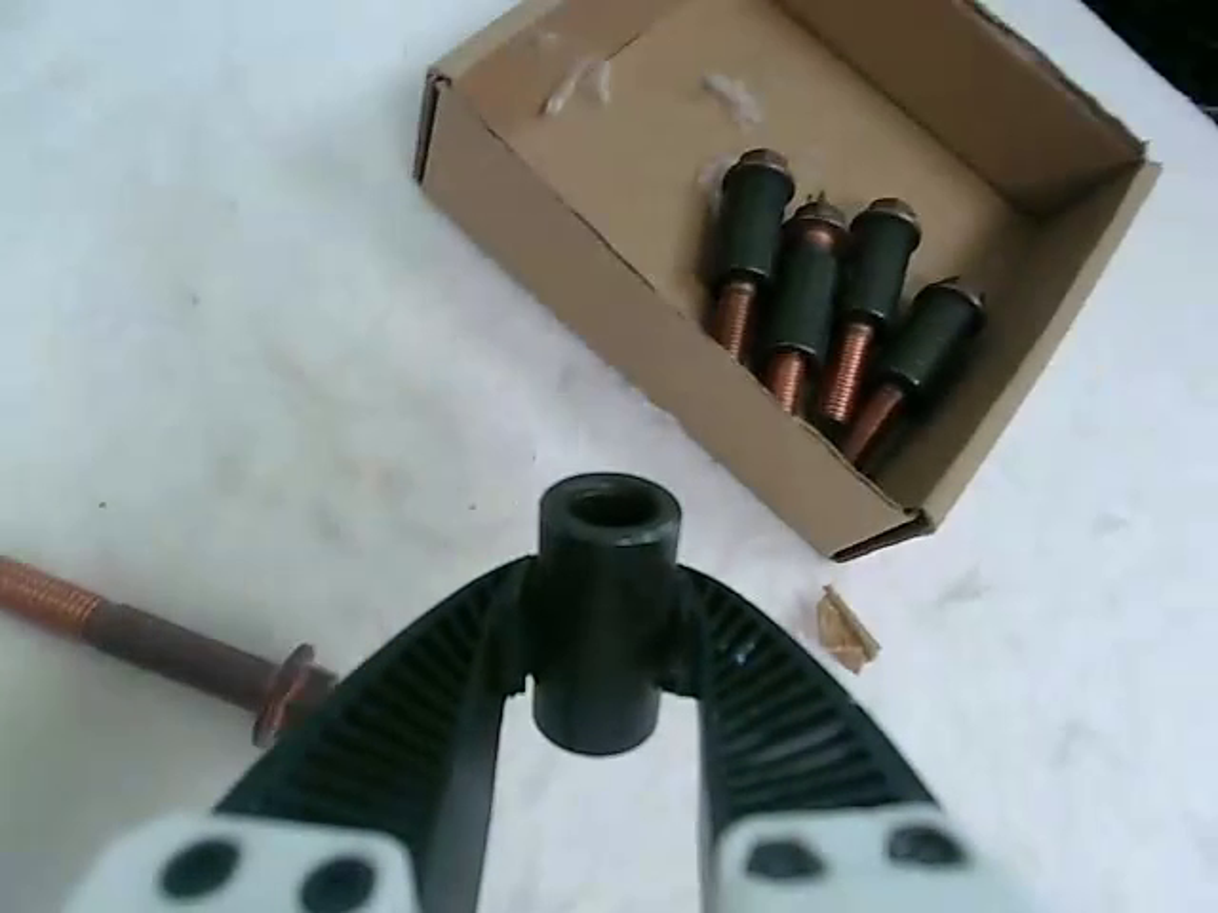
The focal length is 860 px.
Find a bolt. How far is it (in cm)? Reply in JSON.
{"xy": [162, 649], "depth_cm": 17.5}
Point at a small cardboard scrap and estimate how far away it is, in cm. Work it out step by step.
Pixel: (842, 630)
Edges: (818, 604), (864, 664)
Span in the image = sqrt((864 - 818)^2 + (664 - 604)^2) = 76 px
True span: about 1.9 cm
Depth = focal length * true span / span in the image = 860 * 1.9 / 76 = 21.5 cm
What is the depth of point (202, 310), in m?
0.212
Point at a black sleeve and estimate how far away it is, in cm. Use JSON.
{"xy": [606, 609], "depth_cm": 11.8}
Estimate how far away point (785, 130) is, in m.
0.298
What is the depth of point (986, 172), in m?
0.315
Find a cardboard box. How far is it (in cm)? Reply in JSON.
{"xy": [628, 314], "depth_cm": 22.4}
